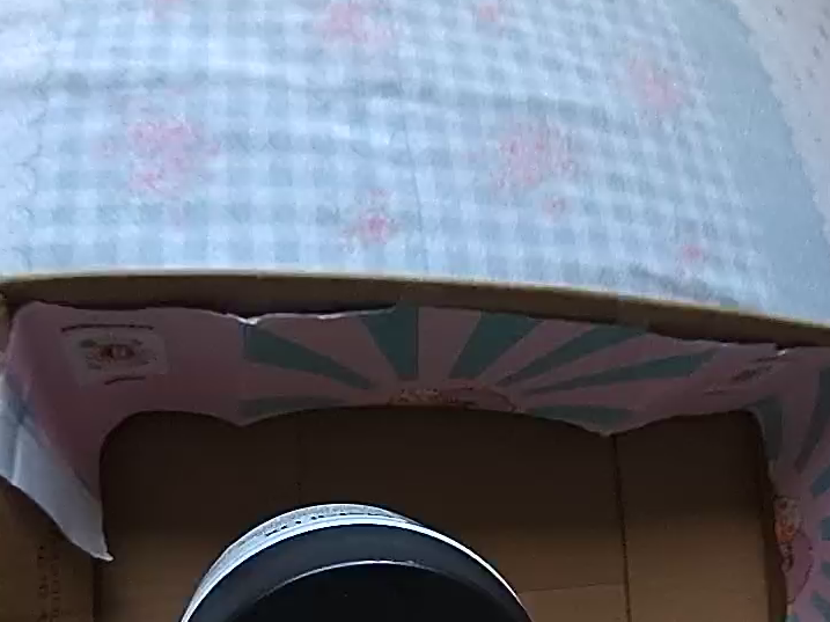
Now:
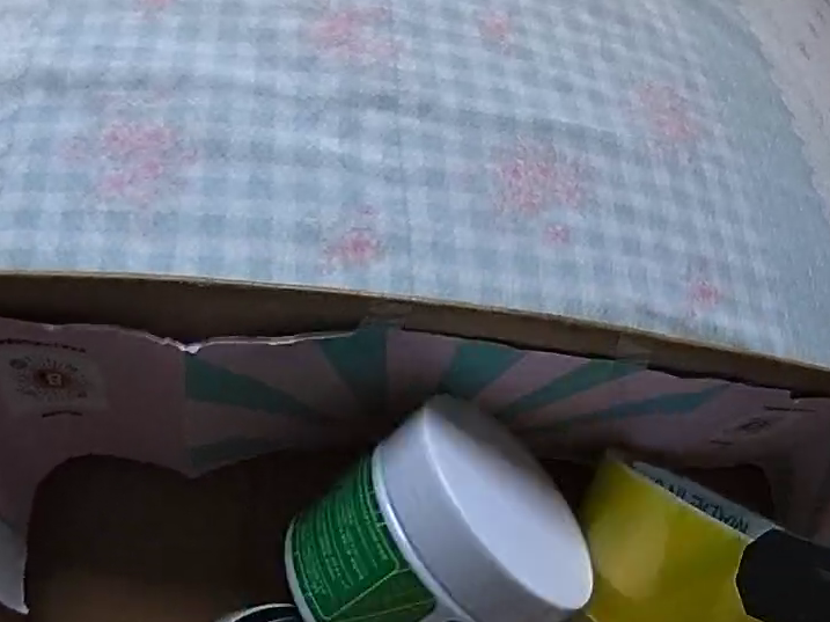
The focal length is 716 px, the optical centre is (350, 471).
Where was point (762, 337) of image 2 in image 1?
[748, 292]
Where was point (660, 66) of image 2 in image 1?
[643, 39]
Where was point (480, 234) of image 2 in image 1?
[484, 208]
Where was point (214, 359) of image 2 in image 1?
[270, 329]
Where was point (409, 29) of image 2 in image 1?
[406, 17]
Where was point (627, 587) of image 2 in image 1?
moved
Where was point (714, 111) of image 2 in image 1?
[696, 79]
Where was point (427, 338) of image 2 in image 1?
[454, 312]
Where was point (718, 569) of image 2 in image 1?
moved
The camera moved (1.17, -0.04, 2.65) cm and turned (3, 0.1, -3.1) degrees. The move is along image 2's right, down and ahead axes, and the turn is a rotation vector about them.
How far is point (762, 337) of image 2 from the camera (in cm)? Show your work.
Match in image 1: (748, 292)
Lens distortion: too large to triangulate
Estimated depth: about 29.6 cm
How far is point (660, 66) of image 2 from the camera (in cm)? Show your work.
Match in image 1: (643, 39)
Lens distortion: too large to triangulate
Estimated depth: about 32.3 cm
